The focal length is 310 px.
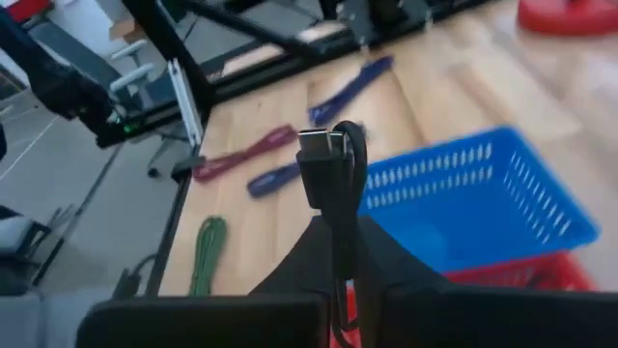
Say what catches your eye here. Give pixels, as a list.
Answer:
- bundled black USB cable [331,159]

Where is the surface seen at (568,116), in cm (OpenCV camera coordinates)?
(26.2, -6.0, 31.0)

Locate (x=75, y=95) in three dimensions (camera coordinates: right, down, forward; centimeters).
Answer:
(-43.3, -15.3, 58.4)

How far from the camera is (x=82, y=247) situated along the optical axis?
1862 mm

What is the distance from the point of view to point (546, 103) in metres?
0.329

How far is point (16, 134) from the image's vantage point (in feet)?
12.051

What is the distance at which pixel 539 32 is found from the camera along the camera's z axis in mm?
400

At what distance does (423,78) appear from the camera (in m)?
0.431

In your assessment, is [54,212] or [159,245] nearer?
[159,245]

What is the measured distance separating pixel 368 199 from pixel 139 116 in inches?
21.92

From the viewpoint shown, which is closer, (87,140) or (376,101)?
(376,101)

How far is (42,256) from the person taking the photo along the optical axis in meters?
1.953

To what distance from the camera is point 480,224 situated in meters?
0.269

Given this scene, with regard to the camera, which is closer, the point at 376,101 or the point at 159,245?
the point at 159,245

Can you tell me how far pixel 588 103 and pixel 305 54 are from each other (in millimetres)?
398

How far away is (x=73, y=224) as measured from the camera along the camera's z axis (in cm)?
207.1

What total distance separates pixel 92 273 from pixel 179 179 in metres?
1.600

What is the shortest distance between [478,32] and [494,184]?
287 mm
